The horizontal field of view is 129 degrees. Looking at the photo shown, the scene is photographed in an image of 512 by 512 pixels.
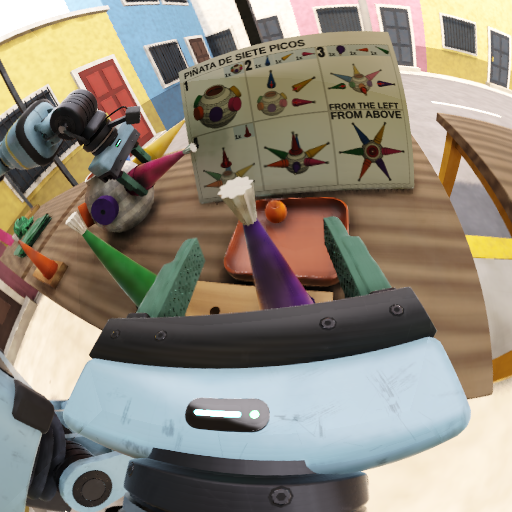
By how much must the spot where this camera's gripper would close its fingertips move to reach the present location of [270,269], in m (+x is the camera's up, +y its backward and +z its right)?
(-0.019, 0.014, 0.006)

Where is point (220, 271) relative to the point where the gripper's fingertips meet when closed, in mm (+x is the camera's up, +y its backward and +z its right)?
(-34, -184, -56)

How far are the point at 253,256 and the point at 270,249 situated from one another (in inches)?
0.42

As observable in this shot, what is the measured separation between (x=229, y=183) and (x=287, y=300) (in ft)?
0.307

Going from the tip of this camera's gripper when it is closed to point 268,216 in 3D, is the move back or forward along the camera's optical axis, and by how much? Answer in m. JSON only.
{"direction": "forward", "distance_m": 0.190}

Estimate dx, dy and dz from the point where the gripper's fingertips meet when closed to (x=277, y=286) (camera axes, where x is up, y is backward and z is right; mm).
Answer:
(-31, 3, 11)

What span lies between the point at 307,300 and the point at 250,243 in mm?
87

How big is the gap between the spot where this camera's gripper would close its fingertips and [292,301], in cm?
5.2

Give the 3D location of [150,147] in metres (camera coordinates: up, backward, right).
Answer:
(0.266, -0.473, -0.259)

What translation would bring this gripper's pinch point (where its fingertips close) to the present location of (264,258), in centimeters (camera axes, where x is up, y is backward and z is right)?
(-1.2, 2.0, 0.2)

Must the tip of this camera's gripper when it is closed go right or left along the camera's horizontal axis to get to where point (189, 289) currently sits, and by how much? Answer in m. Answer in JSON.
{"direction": "left", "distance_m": 0.042}

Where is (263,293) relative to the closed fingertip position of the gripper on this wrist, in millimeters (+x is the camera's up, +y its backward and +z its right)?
(-37, -5, 2)

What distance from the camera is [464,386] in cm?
14.1

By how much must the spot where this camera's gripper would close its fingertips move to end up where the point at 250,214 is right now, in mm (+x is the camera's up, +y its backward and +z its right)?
(10, 42, -6)

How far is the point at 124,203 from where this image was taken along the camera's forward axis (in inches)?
16.64

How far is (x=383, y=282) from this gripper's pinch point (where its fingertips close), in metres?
0.088

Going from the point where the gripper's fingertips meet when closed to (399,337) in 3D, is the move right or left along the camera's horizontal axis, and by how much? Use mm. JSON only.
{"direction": "right", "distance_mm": 33}

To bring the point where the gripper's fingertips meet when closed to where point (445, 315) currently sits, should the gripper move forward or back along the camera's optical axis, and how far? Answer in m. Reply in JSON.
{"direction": "forward", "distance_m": 0.044}

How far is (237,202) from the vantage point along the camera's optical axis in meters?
0.101

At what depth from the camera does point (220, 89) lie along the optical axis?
349mm
